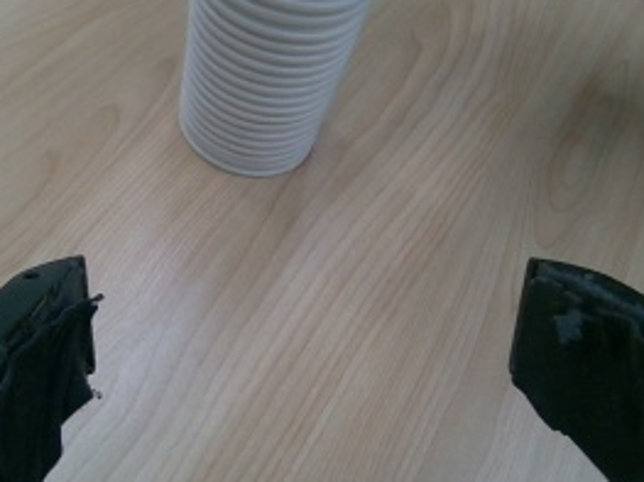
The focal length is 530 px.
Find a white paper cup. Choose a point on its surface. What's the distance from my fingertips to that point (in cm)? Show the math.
Where the fingertips would meet: pixel (296, 288), depth: about 11.2 cm
White paper cup: pixel (273, 33), depth: about 19.6 cm
Forward = object depth - fingertip depth = 19.6 - 11.2 = 8.4 cm
Right of the fingertips: about -0.1 cm
Down from the fingertips: about -9.3 cm
Total distance = sqrt(forward^2 + right^2 + down^2) = sqrt(8.4^2 + (-0.1)^2 + (-9.3)^2) = 12.5 cm
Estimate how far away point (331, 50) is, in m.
0.209
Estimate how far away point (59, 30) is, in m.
0.293
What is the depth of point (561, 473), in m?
0.221
